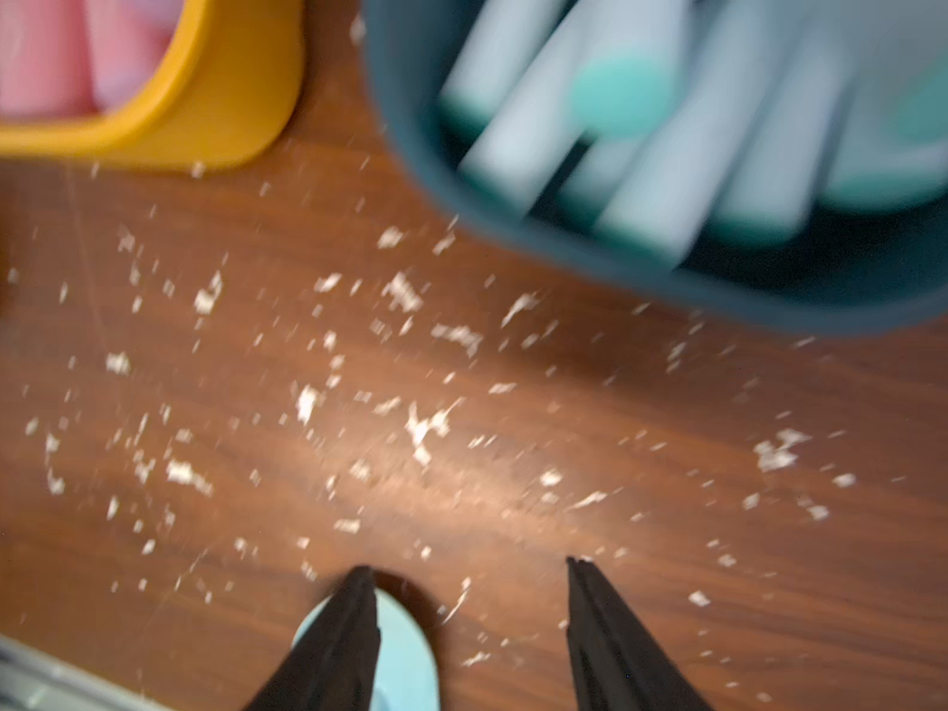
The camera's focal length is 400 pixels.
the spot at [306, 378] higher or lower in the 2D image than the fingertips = higher
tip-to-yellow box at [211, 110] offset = 3.6 inches left / 3.9 inches up / 4.2 inches forward
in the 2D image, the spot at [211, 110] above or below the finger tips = above
